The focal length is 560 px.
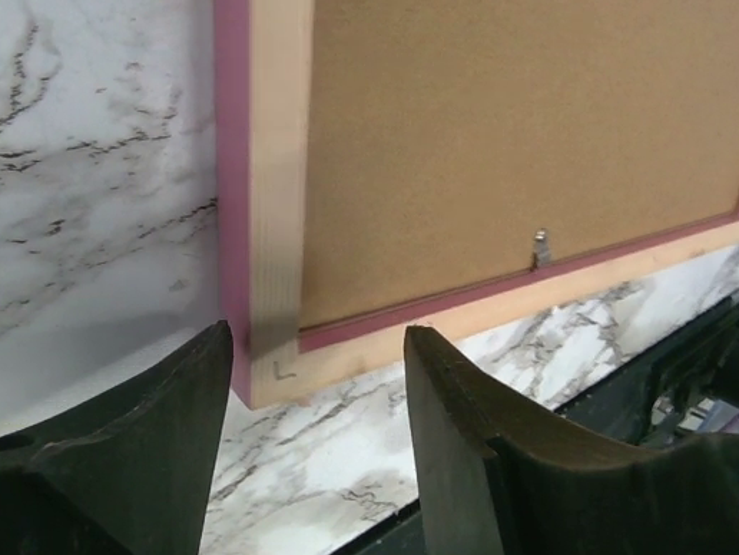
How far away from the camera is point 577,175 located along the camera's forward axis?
227mm

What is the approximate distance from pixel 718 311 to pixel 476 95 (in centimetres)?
34.1

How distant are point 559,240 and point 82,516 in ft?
0.695

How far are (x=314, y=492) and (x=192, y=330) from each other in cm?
9.8

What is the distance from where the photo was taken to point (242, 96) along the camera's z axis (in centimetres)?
12.5

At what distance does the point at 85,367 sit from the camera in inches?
5.66

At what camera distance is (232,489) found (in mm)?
194

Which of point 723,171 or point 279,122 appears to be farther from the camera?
point 723,171

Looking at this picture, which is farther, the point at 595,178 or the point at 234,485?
the point at 595,178

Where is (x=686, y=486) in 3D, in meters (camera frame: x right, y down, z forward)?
(0.019, 0.013, 0.035)

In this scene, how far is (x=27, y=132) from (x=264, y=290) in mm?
64

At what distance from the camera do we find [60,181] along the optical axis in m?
0.123

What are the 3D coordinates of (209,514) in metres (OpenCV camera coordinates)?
(-0.055, 0.082, 0.192)

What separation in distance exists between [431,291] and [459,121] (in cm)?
5.9

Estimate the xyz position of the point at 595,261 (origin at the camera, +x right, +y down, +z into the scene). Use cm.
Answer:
(9.9, -0.7, 25.0)

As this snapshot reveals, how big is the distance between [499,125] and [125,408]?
14.8 centimetres

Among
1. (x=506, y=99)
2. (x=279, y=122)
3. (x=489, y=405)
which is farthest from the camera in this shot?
(x=506, y=99)

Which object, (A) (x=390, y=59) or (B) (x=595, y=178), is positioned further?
(B) (x=595, y=178)

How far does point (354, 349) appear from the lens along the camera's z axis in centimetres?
17.4

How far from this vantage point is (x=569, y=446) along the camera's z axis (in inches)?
2.84

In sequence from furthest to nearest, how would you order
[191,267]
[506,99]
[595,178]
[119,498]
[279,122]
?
[595,178] > [506,99] > [191,267] > [279,122] > [119,498]

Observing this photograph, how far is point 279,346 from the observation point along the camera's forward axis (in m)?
0.155

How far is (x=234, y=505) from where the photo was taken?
19.8 cm
